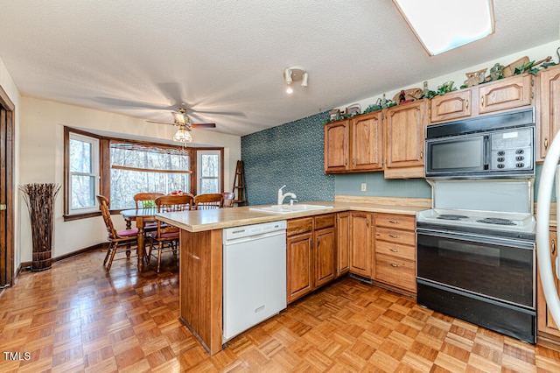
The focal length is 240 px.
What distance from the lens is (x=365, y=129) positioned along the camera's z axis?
2.93 m

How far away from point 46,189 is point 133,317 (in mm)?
2401

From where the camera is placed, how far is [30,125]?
10.6 ft

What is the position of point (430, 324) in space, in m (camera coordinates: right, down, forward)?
(1.23, 1.13, 1.94)

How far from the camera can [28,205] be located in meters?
3.11

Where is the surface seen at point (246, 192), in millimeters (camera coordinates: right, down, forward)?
(-771, 130, 5449)

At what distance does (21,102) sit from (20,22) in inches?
83.7

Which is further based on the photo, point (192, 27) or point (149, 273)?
point (149, 273)

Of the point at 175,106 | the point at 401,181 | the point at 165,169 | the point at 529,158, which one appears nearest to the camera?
the point at 529,158

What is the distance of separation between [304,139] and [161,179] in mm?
2997

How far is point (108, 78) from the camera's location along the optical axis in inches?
101

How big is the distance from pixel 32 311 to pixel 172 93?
101 inches

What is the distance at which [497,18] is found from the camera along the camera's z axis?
1708 mm

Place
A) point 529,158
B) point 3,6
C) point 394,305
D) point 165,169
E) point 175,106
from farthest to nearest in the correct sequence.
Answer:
point 165,169 > point 175,106 > point 394,305 > point 529,158 > point 3,6

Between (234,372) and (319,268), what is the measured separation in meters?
1.25

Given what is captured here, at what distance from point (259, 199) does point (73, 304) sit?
3.36 meters

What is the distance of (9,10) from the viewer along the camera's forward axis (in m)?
1.61

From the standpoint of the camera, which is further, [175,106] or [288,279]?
[175,106]

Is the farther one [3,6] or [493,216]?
[493,216]

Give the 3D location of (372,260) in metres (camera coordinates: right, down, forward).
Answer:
(1.02, 0.81, 2.62)

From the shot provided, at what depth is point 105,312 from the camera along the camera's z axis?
6.91 ft

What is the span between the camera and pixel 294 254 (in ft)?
7.11

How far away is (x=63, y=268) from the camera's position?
318cm
